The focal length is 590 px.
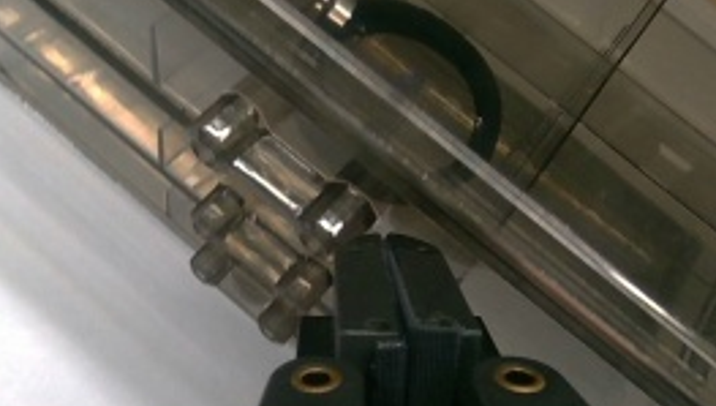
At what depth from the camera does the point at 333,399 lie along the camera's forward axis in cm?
6.5

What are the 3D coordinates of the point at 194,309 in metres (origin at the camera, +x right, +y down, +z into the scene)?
(-0.049, 0.032, 0.174)

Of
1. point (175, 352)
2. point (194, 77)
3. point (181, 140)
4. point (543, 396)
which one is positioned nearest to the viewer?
point (543, 396)

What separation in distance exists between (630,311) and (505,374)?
0.091ft

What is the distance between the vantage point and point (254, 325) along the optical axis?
0.579 ft

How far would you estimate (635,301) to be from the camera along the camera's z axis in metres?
0.084

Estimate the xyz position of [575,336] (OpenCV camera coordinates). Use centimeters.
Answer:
(2.9, 1.8, 8.0)

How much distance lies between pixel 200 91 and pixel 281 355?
3.54 inches

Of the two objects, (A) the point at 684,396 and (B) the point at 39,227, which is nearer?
(A) the point at 684,396

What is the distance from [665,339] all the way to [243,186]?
0.068 meters

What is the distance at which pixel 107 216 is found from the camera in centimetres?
18.0

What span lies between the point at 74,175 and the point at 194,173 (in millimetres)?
64

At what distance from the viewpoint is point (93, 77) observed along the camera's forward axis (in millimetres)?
141

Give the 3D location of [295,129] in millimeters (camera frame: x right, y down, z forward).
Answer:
(-11, -13, 105)

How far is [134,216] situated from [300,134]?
0.098 m

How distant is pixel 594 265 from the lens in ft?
0.279

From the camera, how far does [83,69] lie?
14.1 cm

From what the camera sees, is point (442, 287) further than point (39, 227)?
No

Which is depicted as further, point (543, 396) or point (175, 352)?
point (175, 352)

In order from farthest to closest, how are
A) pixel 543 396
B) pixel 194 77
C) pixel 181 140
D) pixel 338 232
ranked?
pixel 181 140 → pixel 194 77 → pixel 338 232 → pixel 543 396

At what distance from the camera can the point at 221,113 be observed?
0.105m

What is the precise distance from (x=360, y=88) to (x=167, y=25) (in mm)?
39

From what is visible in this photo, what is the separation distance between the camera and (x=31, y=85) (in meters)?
0.174
